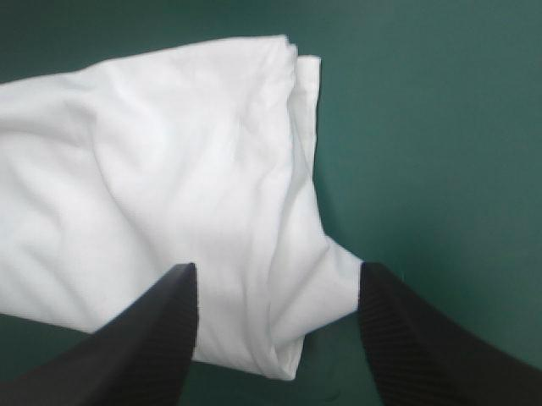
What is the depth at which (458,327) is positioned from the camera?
85 millimetres

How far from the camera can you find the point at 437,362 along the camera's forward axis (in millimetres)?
71

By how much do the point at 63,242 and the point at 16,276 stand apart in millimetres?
43

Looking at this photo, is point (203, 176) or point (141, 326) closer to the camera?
point (141, 326)

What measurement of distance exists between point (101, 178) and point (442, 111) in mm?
214

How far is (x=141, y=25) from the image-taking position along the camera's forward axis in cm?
29.2

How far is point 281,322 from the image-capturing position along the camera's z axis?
208 mm

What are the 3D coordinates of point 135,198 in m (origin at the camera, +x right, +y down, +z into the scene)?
(-0.084, 0.009, 0.263)

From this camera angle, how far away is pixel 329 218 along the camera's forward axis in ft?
0.76

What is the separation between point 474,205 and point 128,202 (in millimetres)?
199

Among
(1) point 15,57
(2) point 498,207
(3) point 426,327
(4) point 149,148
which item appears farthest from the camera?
(1) point 15,57

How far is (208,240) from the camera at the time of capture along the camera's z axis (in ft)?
0.76

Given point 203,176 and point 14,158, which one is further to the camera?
point 14,158

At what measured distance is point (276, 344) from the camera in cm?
21.1

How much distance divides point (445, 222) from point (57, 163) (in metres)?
0.25

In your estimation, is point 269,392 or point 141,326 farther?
point 269,392

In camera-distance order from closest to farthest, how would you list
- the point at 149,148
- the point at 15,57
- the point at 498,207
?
1. the point at 498,207
2. the point at 149,148
3. the point at 15,57

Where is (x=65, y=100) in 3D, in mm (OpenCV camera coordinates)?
(-143, -58, 296)

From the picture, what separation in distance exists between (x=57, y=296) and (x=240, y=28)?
0.21 meters

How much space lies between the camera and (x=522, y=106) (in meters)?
0.21

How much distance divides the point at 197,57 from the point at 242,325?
164 millimetres

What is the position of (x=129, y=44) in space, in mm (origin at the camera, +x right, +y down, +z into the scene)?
(-98, -97, 293)

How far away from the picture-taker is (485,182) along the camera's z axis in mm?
211
